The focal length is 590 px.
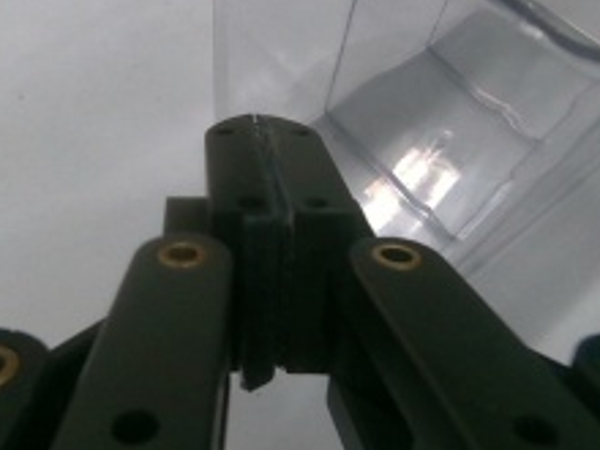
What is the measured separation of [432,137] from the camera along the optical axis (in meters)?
0.175

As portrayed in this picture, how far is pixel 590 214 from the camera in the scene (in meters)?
0.167

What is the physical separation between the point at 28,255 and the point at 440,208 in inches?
4.26

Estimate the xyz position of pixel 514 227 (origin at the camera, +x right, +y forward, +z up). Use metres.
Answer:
(0.055, 0.163, -0.001)

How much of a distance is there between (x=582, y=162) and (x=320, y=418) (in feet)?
0.337

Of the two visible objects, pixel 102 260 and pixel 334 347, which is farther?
pixel 102 260

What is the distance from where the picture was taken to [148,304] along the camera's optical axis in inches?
2.75

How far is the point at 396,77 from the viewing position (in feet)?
0.602

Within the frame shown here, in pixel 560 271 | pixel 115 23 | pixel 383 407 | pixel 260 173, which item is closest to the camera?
pixel 383 407

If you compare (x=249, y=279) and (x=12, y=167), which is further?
(x=12, y=167)

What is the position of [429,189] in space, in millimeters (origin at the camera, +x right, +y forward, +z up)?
(34, 167, 10)

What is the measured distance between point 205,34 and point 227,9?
0.013 m

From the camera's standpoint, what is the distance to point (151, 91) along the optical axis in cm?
17.0

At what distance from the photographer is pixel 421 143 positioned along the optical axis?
0.174 meters

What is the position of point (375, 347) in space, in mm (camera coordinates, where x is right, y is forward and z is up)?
(9, 75, -15)

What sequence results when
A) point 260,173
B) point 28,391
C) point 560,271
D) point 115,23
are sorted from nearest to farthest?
1. point 28,391
2. point 260,173
3. point 560,271
4. point 115,23

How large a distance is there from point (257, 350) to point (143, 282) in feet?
0.083

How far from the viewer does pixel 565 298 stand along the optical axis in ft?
0.511

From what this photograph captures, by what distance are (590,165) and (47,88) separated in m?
0.155

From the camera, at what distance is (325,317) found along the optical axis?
92 millimetres

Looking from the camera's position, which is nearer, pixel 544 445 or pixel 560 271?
pixel 544 445

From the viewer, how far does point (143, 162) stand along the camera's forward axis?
15.9 centimetres
